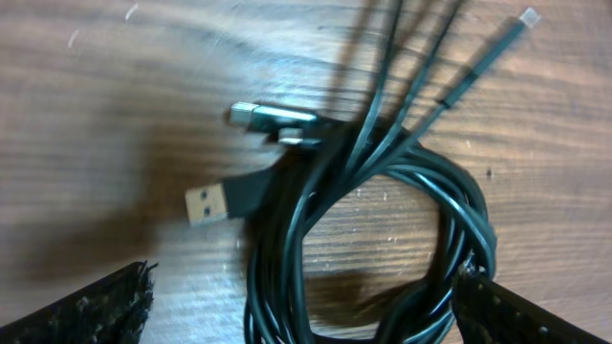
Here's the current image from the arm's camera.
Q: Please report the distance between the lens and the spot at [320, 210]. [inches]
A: 4.5 inches.
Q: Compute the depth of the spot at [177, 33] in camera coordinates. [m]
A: 0.105 metres.
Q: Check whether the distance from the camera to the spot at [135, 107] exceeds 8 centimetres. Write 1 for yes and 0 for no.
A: 1
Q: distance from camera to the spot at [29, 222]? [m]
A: 0.100 metres.
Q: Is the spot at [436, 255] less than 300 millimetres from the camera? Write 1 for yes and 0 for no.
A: 1
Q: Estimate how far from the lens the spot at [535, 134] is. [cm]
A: 15.5 centimetres.
